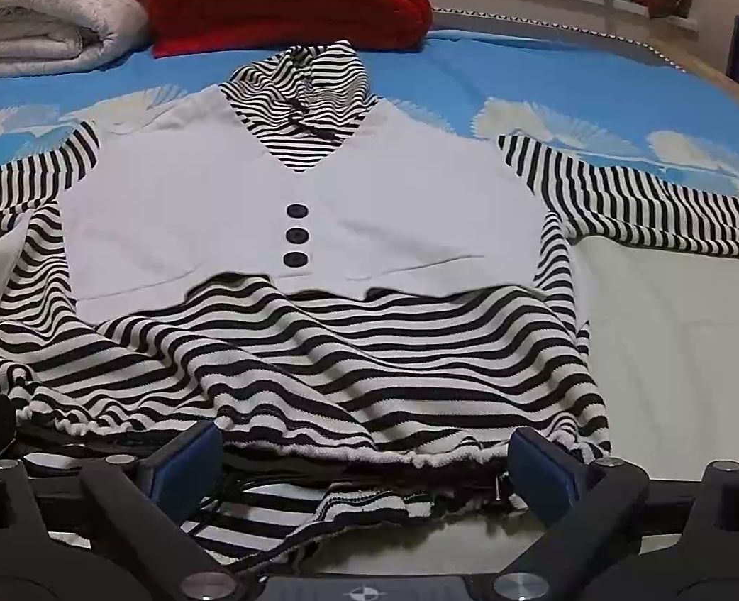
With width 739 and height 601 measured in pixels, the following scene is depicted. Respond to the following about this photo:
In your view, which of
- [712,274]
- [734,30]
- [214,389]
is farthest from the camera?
[734,30]

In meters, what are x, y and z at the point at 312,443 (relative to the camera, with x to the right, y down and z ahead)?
(-0.029, 0.074, 0.266)

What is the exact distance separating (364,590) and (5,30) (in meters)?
1.312

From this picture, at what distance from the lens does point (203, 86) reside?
0.804 meters

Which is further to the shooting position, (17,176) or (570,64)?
(570,64)

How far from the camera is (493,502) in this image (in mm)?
269

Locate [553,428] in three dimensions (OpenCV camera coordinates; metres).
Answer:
(0.111, 0.077, 0.301)

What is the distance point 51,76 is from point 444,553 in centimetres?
113.0

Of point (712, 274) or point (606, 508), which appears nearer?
point (606, 508)

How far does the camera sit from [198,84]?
810 millimetres

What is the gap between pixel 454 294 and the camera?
1.341 ft

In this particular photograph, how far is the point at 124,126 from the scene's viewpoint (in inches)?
25.89

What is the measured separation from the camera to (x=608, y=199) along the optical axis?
0.562 meters

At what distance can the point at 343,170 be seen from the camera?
1.889ft

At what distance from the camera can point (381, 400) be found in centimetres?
29.7

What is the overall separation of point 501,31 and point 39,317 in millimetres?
1306

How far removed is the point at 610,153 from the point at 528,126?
5.04 inches

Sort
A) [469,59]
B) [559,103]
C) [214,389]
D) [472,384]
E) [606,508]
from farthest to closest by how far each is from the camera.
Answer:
[469,59], [559,103], [472,384], [214,389], [606,508]

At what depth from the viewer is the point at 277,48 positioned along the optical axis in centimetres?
100.6

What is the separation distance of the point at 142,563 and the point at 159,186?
0.520 meters

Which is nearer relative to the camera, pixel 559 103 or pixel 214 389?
pixel 214 389

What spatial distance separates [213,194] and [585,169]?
0.455 m

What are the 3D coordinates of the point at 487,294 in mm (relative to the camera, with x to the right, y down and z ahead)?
(89, -4, 394)
